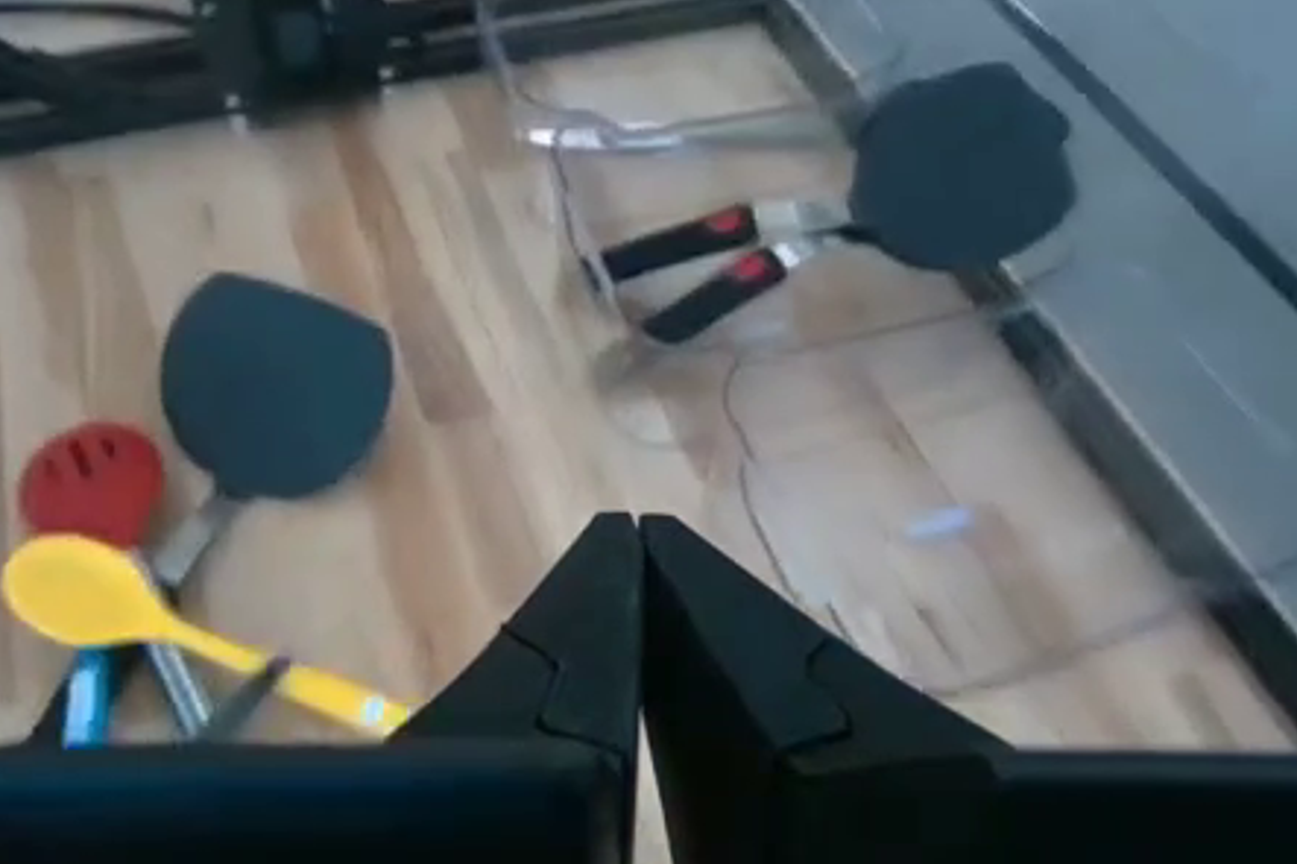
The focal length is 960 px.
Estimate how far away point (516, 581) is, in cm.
48.8
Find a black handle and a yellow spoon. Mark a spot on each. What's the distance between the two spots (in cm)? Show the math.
Black handle: at (712, 235), depth ≈ 55.5 cm
Yellow spoon: at (74, 590), depth ≈ 41.6 cm
Offset across the image ≈ 35.1 cm
Depth offset = 55.5 - 41.6 = 13.9 cm
Straight-line distance = sqrt(offset across the image^2 + depth offset^2) = sqrt(35.1^2 + 13.9^2) = 37.8 cm
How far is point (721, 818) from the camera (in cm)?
7.1
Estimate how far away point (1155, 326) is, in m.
0.498
